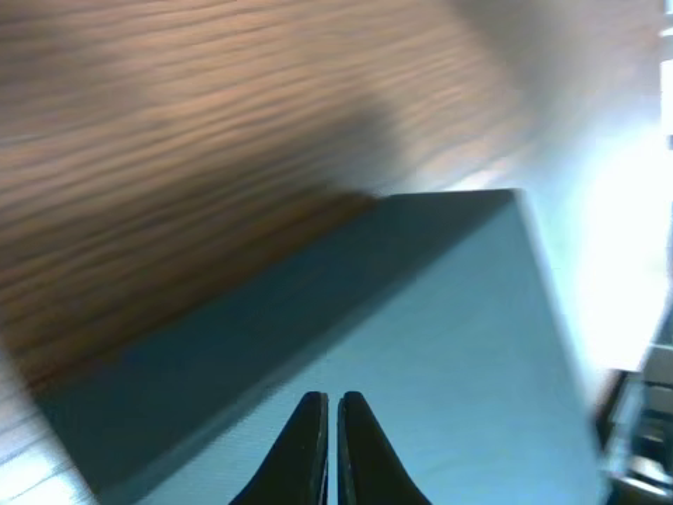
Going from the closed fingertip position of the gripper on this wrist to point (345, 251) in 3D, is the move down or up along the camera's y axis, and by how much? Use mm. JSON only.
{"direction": "up", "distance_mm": 34}

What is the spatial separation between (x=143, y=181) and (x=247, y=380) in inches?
3.76

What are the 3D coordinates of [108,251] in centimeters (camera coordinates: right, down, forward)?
(-8.6, 0.0, 16.9)

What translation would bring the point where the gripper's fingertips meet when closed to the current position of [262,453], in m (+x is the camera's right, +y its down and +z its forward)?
(-0.017, 0.019, 0.025)

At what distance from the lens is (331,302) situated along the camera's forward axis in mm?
158

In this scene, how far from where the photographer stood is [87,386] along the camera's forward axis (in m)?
0.156

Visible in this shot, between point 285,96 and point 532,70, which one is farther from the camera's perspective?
point 532,70

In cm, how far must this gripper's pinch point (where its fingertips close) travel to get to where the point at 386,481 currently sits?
3.8

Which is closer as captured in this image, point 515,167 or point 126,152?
point 126,152

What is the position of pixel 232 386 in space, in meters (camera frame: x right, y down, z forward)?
(-0.029, 0.037, 0.126)

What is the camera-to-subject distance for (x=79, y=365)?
6.47 inches

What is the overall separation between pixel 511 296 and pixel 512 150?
8.92 inches

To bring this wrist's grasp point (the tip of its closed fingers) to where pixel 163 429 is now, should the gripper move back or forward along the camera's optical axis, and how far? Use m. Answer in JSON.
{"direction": "forward", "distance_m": 0.021}

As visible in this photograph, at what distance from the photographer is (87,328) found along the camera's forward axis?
0.166 metres

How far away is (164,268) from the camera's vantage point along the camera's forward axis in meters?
0.185

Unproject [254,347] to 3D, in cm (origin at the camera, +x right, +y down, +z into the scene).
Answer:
(-2.6, 3.0, 14.4)

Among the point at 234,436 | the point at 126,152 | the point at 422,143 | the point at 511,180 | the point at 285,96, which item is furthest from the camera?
the point at 511,180

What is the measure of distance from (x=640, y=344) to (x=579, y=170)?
40.5cm

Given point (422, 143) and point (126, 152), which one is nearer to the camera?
point (126, 152)

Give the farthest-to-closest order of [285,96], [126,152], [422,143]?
[422,143] > [285,96] > [126,152]

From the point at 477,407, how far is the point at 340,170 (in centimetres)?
13.8

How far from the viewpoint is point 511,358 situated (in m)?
0.198

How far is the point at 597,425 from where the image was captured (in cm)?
61.0

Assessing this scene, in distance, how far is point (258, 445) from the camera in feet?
0.391

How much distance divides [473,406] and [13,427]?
16.6cm

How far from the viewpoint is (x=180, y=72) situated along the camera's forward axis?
0.184 meters

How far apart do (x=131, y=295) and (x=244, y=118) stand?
92 millimetres
